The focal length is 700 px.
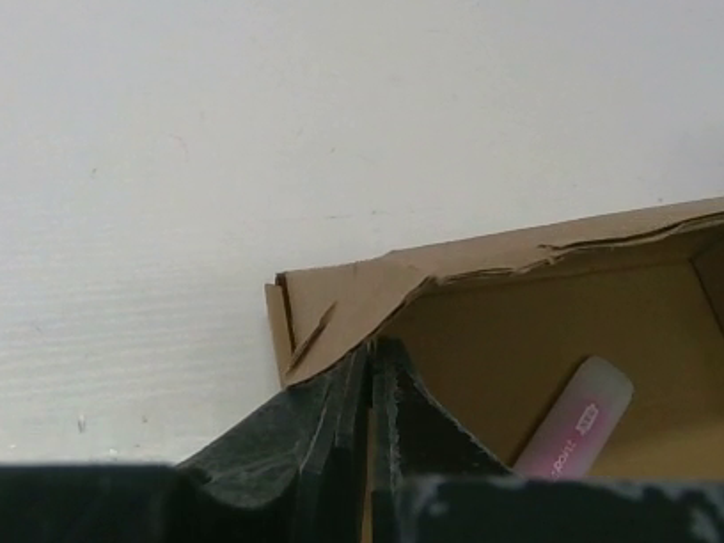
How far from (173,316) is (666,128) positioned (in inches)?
9.98

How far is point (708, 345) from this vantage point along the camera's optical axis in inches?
11.42

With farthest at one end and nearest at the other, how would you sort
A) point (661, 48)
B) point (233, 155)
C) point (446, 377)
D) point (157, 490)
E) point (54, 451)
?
point (661, 48)
point (233, 155)
point (446, 377)
point (54, 451)
point (157, 490)

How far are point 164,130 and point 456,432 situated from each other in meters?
0.24

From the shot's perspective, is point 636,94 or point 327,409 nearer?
point 327,409

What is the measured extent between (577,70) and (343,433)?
308 mm

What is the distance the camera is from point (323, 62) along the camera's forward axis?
1.070ft

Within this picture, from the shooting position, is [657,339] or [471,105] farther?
[471,105]

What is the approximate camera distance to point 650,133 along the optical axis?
340 millimetres

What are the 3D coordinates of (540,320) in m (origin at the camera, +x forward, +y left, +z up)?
(0.280, -0.072, -0.019)

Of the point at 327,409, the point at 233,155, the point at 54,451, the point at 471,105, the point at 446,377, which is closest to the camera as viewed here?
the point at 327,409

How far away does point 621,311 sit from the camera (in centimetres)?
28.8

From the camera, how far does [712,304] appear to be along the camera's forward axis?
0.29m

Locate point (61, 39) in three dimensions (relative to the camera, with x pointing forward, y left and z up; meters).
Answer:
(0.309, 0.132, 0.102)

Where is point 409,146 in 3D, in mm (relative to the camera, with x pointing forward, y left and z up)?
(314, -21, 57)

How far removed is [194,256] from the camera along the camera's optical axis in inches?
10.88

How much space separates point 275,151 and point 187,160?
0.122 ft

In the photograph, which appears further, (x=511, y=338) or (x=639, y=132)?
(x=639, y=132)

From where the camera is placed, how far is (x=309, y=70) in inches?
12.73

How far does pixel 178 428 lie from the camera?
248mm

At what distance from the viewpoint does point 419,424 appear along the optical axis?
93mm

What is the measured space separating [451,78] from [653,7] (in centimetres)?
13.9

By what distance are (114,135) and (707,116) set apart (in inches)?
11.37
